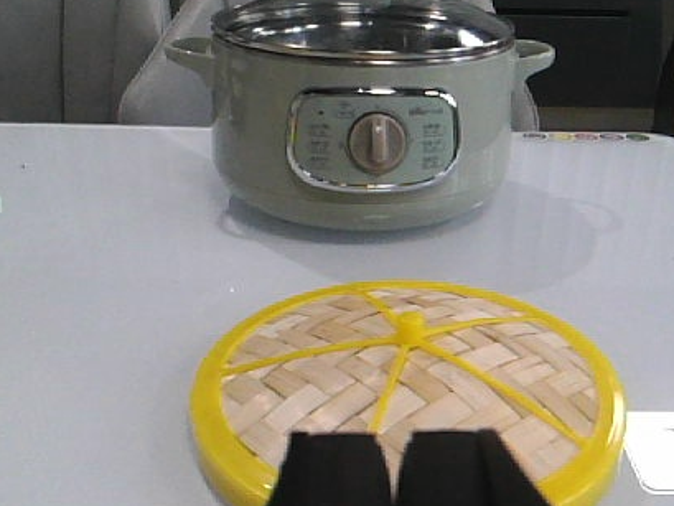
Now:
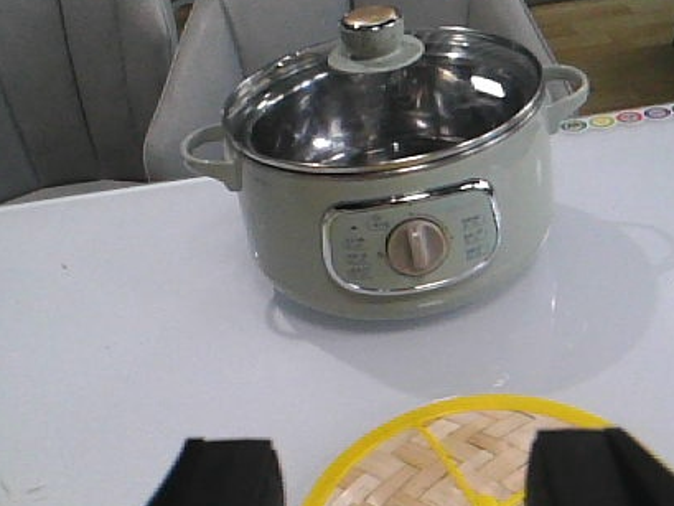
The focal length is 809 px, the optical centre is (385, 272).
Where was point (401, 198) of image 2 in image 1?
[369, 90]
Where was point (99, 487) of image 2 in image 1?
[22, 312]
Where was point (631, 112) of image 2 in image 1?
[588, 133]
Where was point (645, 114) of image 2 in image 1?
[600, 135]
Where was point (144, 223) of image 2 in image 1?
[110, 148]
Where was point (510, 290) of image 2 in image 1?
[457, 229]
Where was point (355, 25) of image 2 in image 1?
out of view
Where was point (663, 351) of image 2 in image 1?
[595, 283]
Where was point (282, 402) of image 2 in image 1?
[221, 277]
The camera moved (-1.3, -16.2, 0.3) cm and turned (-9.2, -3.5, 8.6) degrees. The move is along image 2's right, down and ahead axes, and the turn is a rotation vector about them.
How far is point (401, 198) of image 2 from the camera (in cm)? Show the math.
In image 1: (369, 90)
Lens distortion: small
With the camera's turn undone = (369, 90) rotated by (9.2, 3.5, -8.6) degrees = (380, -51)
Shift in y = -51 − 198 = -249 px
Pixels from centre = -51 − 272 = -323 px
Depth = (focal length × move down − pixels from centre × move ahead) ÷ shift = (809 × (-16.2) − (-323) × 0.3) ÷ (-249) = (-13105.8 − (-96.9)) ÷ (-249) = -13008.9 ÷ (-249) = 52.2 cm
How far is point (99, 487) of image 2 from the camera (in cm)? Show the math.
In image 1: (22, 312)
Lens distortion: small
With the camera's turn undone = (22, 312) rotated by (9.2, 3.5, -8.6) degrees = (80, 232)
Shift in y = 232 − 487 = -255 px
Pixels from centre = 232 − 272 = -40 px
Depth = (focal length × move down − pixels from centre × move ahead) ÷ shift = (809 × (-16.2) − (-40) × 0.3) ÷ (-255) = (-13105.8 − (-12)) ÷ (-255) = -13093.8 ÷ (-255) = 51.3 cm
